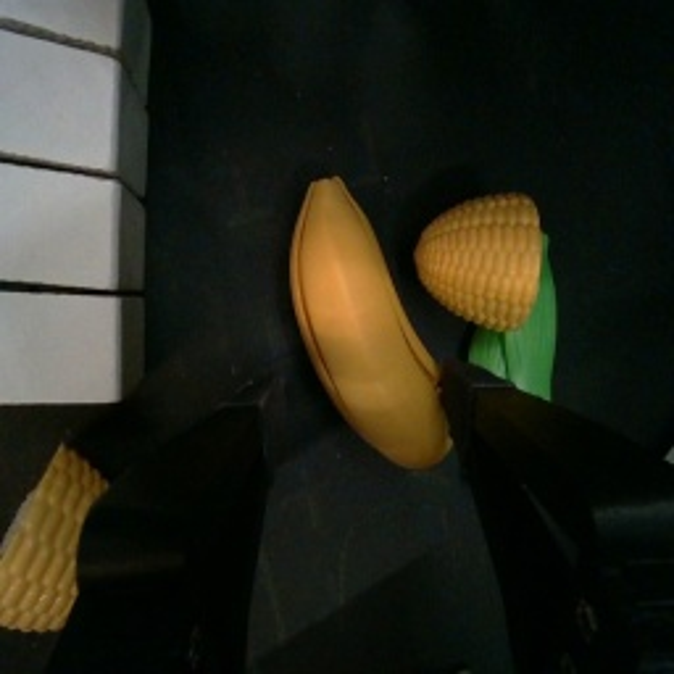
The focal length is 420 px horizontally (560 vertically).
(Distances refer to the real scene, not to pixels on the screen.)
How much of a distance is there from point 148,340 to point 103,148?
52mm

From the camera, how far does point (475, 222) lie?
137mm

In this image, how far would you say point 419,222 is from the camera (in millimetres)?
158

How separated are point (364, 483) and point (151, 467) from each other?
0.09m

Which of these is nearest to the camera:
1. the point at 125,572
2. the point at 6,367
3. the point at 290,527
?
the point at 125,572

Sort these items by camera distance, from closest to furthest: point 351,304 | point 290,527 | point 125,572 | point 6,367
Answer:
point 125,572
point 6,367
point 351,304
point 290,527

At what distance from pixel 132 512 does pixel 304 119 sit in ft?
0.36

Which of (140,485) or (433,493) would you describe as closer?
(140,485)

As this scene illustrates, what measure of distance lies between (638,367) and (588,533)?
0.15 m

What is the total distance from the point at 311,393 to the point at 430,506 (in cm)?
6.2

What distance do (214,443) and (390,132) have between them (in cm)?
10.6

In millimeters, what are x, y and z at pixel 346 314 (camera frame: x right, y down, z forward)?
(2, -5, 125)

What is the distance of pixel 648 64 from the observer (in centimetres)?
18.2

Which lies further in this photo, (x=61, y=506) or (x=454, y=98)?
(x=454, y=98)

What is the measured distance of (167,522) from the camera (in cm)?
7.2

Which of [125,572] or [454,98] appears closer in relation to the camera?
[125,572]

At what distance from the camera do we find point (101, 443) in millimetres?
134

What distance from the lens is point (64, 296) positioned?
0.323 feet

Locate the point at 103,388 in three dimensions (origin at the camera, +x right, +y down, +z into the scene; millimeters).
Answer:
(-59, 10, 102)

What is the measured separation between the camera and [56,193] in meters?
0.10

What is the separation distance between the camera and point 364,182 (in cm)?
15.1

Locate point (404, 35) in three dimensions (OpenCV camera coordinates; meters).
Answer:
(0.024, -0.083, 0.152)

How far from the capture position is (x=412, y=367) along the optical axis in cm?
13.3
